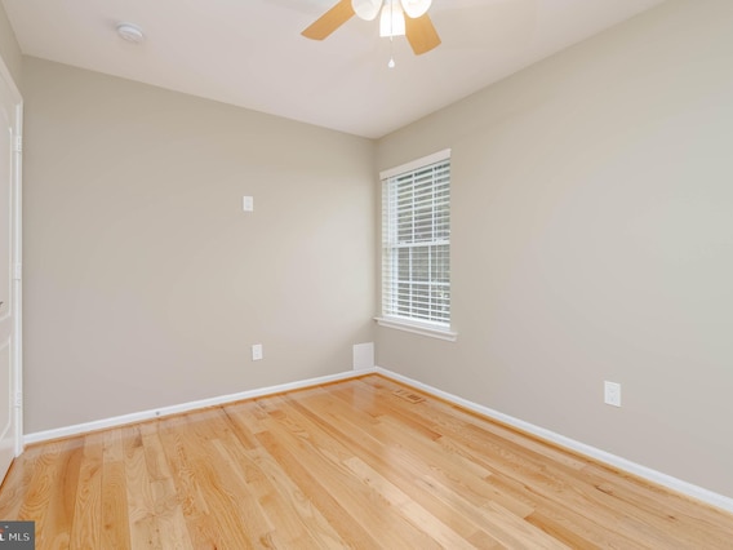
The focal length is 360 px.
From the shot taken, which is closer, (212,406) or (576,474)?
(576,474)

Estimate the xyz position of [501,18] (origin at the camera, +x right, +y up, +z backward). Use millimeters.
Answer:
(747, 1426, -2021)

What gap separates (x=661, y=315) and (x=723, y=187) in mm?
676

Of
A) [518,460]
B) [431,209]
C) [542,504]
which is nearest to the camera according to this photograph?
[542,504]

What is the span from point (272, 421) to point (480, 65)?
2.95 metres

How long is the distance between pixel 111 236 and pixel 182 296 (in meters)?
0.65

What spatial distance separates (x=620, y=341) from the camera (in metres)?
2.10

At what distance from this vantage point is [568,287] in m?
2.33

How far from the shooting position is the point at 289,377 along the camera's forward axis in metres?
3.39

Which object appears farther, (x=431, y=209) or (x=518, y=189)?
(x=431, y=209)

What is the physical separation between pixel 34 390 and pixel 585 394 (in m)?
3.54

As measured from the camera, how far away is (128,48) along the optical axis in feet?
7.37

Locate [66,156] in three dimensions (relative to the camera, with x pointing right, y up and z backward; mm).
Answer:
(-2047, 805, -2406)

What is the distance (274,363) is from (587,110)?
3.04 m

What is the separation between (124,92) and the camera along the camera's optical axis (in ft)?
8.52

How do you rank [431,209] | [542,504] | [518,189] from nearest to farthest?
[542,504] → [518,189] → [431,209]

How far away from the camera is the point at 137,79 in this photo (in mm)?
2625

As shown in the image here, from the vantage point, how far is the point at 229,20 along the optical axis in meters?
2.01

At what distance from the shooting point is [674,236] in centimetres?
191

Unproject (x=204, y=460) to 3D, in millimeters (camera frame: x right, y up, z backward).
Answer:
(-982, -1118, -2154)

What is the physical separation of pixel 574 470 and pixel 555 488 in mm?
263

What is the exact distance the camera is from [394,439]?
96.2 inches

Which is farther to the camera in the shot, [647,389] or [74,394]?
[74,394]
